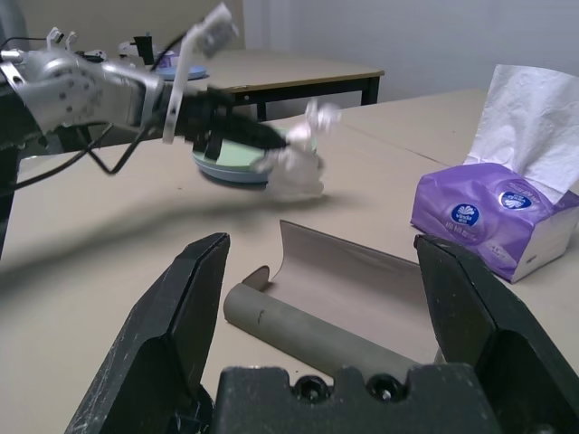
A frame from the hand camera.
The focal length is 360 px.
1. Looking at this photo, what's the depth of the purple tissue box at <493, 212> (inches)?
12in.
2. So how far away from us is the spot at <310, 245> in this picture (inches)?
12in.
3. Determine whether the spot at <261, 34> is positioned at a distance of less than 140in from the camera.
Yes.
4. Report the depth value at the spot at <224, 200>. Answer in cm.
45cm.
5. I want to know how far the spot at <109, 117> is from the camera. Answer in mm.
323mm.
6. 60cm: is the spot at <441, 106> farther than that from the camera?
Yes.
